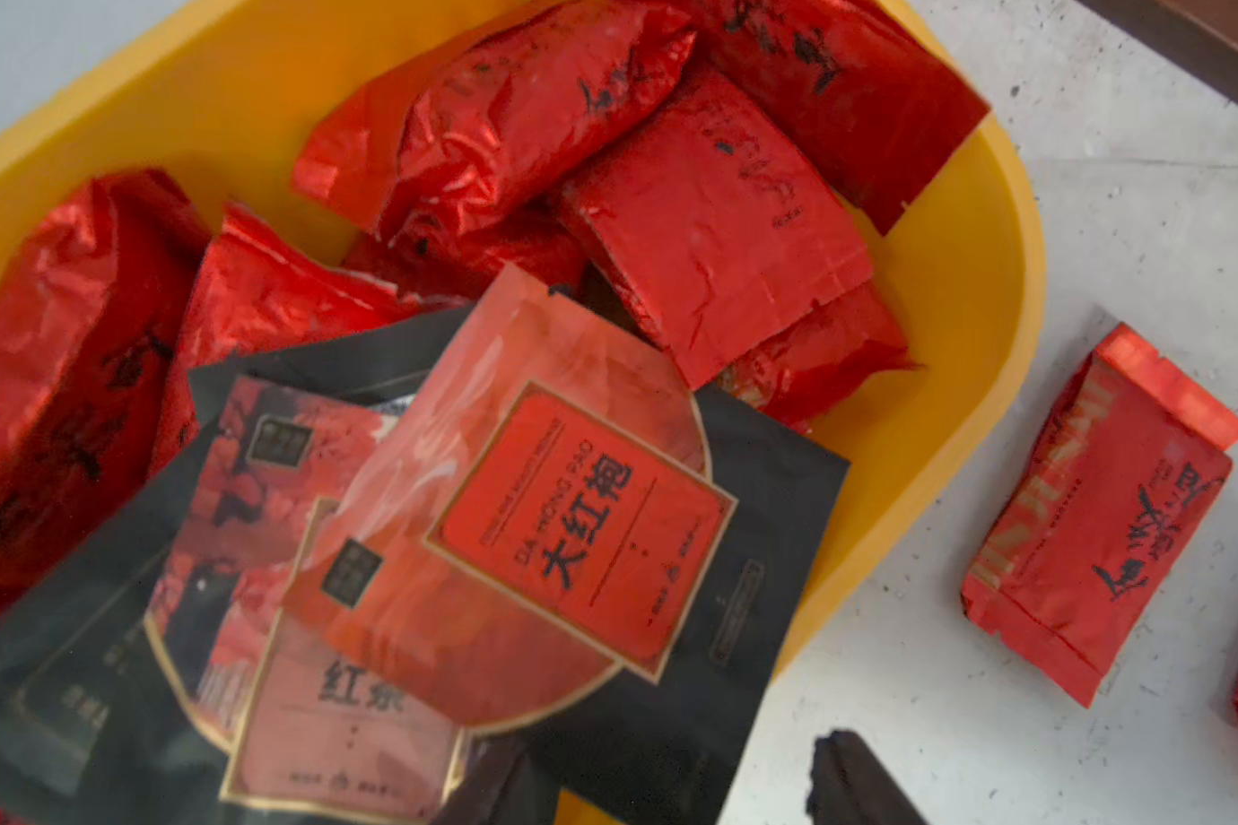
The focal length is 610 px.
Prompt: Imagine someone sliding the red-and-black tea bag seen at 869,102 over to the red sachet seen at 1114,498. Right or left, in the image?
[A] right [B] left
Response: [A]

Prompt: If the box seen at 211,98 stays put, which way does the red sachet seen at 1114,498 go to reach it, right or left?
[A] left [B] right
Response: [A]

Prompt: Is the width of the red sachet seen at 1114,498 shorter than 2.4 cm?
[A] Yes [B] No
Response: [B]

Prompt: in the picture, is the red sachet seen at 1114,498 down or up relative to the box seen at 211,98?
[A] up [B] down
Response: [B]

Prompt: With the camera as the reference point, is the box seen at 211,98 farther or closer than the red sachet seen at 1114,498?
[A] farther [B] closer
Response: [B]

